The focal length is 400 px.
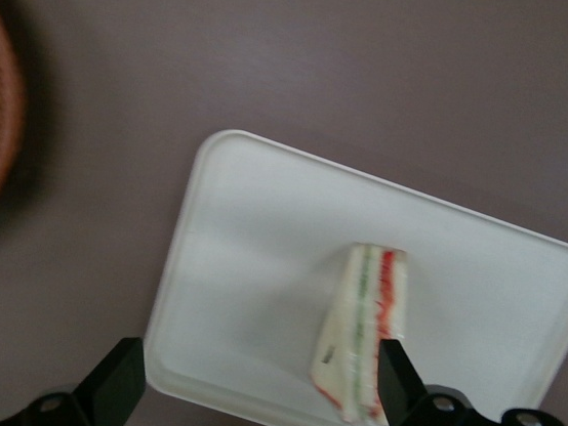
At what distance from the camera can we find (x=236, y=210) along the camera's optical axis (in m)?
0.365

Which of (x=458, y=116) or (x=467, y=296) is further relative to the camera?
(x=467, y=296)

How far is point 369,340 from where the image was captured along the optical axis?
0.303 metres

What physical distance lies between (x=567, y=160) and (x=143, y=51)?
1.258 feet

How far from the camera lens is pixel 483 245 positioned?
36.0cm

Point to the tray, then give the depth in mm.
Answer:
(239, 273), 376 mm

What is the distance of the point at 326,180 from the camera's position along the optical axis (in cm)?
35.7

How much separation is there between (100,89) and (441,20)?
0.298 metres

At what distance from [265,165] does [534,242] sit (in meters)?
0.257

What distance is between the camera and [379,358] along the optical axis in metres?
0.141

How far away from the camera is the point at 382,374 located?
0.136 metres

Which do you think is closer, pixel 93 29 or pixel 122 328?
pixel 93 29

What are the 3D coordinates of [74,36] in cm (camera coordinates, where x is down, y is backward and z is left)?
(-15.2, -34.5, 18.0)

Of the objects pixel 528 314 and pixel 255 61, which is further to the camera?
pixel 528 314

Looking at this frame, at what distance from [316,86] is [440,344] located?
269mm

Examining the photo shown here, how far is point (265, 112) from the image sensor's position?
0.350m

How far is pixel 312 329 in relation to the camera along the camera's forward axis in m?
0.382

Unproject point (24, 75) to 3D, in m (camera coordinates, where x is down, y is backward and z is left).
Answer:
(-0.120, -0.351, 0.226)
